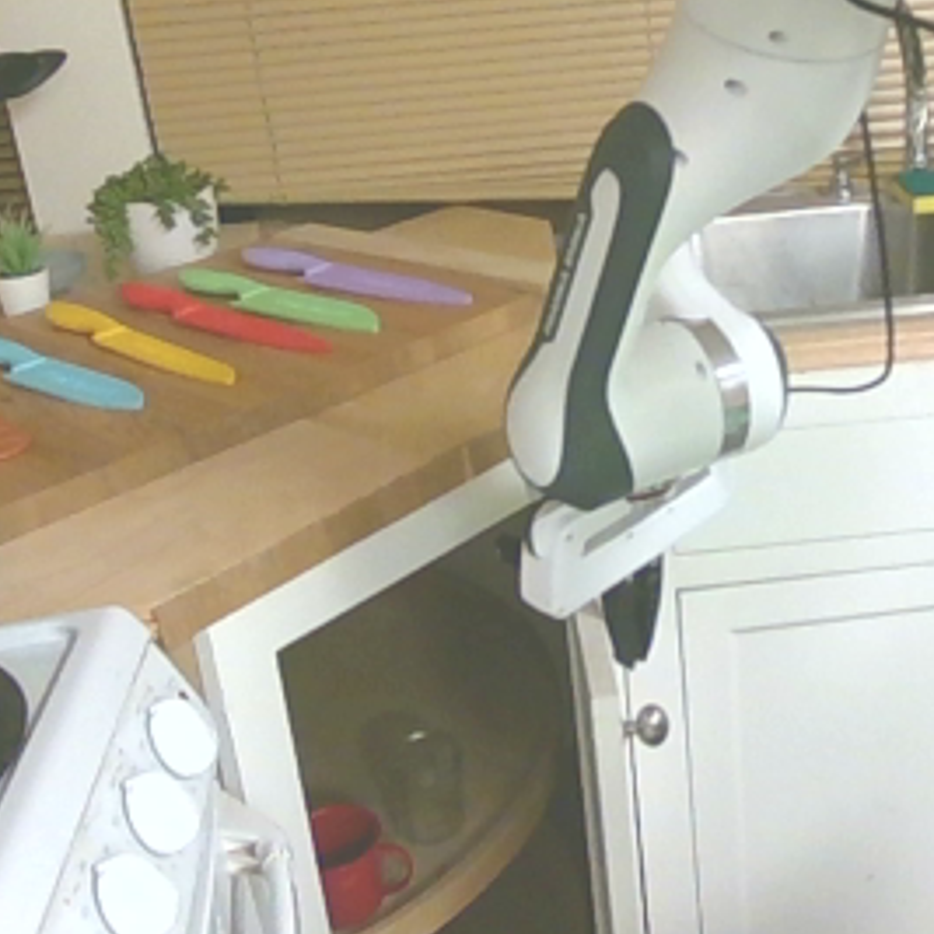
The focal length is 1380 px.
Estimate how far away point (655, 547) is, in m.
1.013
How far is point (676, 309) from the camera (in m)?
0.862
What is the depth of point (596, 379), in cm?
76.9
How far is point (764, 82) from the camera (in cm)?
68.5
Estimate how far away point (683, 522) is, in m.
1.029
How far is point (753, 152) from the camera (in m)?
0.704
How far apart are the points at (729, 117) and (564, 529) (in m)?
0.343
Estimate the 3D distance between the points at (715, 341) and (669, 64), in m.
0.190
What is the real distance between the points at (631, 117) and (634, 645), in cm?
46.6
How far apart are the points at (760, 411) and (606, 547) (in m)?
0.183
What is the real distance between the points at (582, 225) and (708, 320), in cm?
13.5
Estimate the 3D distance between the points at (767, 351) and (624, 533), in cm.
20.0
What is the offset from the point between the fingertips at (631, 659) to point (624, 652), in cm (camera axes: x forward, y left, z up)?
-1.3, 0.5, 0.8
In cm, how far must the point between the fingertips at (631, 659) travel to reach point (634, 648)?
2.6
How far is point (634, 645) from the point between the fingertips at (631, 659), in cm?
2.8
